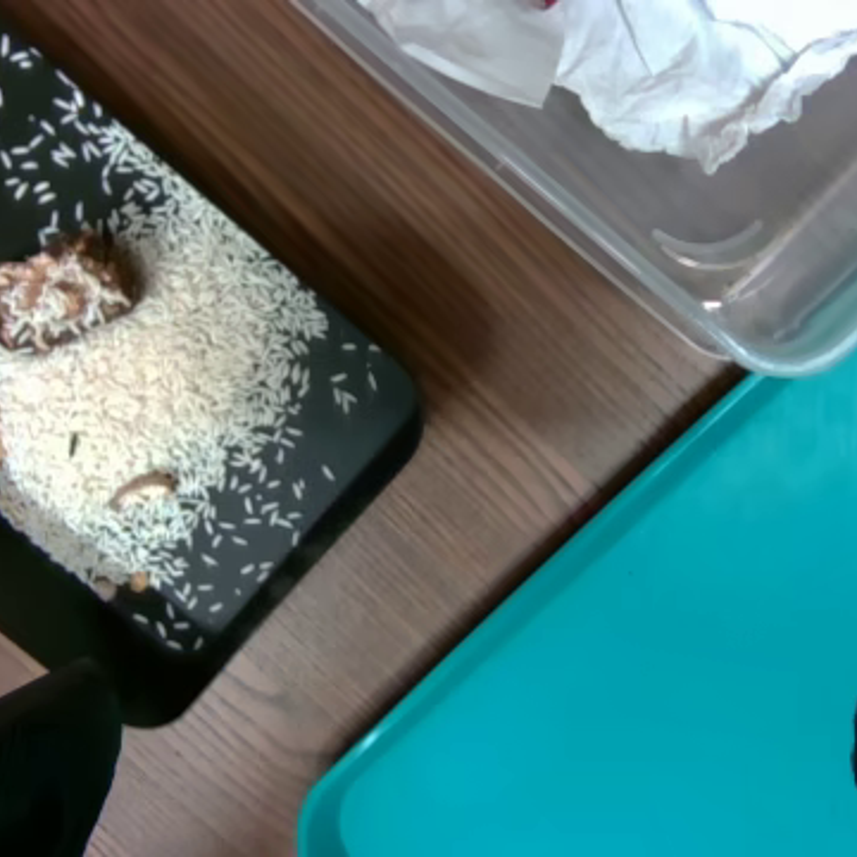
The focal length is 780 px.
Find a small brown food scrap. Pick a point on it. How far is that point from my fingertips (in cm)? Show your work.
Where the fingertips would meet: at (481, 705), depth ≈ 9.5 cm
Small brown food scrap: at (51, 296), depth ≈ 28.4 cm
Ahead = object depth − fingertip depth = 28.4 − 9.5 = 18.9 cm
Right of the fingertips ≈ -16.1 cm
Down from the fingertips ≈ -8.4 cm
Straight-line distance = √(ahead² + right² + down²) = √(18.9² + (-16.1)² + (-8.4)²) = 26.2 cm
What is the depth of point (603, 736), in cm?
33.0
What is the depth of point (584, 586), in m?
0.32
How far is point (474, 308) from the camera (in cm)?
30.2
